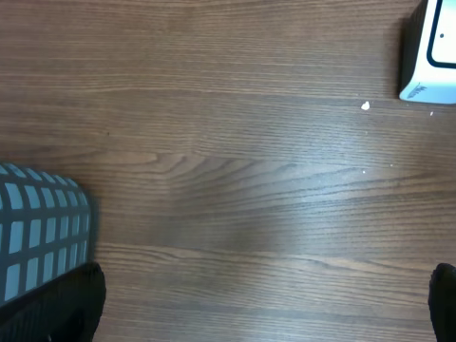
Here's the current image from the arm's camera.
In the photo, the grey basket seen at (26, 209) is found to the left of the gripper.
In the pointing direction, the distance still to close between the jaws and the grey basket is 14.5 centimetres.
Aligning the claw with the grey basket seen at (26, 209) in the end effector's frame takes 19.9 centimetres to the left and 6.9 centimetres down.
